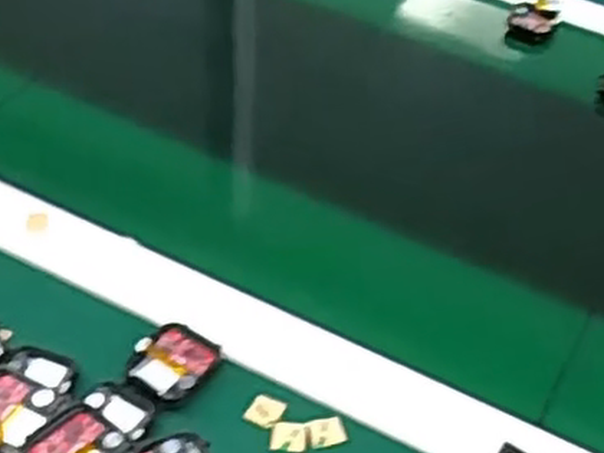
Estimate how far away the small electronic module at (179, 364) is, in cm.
47.7
